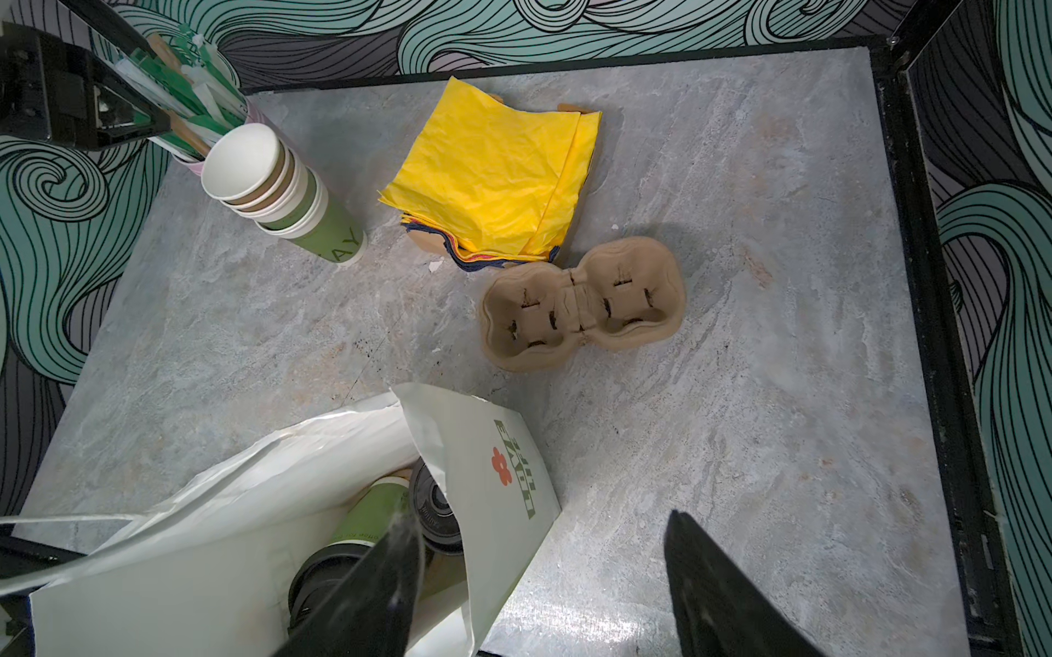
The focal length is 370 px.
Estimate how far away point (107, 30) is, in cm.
60.8
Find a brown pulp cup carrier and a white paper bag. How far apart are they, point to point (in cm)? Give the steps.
Brown pulp cup carrier: at (615, 302), depth ≈ 42.5 cm
White paper bag: at (181, 589), depth ≈ 23.3 cm
Offset across the image ≈ 36.4 cm
Depth offset = 42.5 − 23.3 = 19.2 cm
Straight-line distance = √(offset across the image² + depth offset²) = √(36.4² + 19.2²) = 41.2 cm
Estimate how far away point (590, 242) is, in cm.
48.4
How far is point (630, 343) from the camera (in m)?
0.376
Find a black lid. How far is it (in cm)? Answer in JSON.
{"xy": [440, 528], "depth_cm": 29.1}
